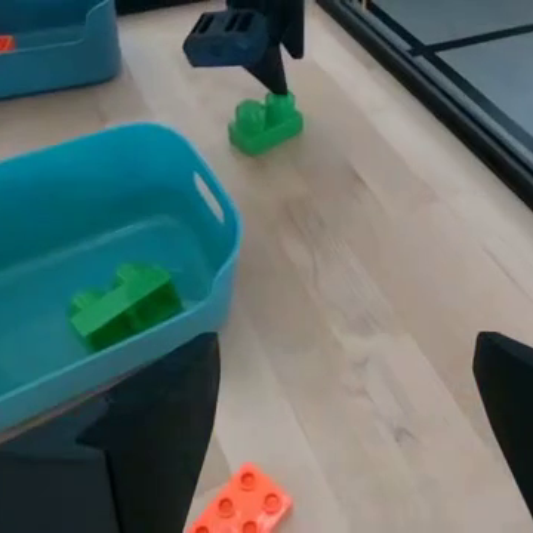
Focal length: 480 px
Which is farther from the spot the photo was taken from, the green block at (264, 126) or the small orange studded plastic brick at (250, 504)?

The green block lies farther out.

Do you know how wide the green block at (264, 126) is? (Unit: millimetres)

About 42 mm.

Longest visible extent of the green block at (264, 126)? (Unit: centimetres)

Roughly 6.3 cm at its longest.

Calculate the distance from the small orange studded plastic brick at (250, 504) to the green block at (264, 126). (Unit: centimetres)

Just about 30.2 cm.

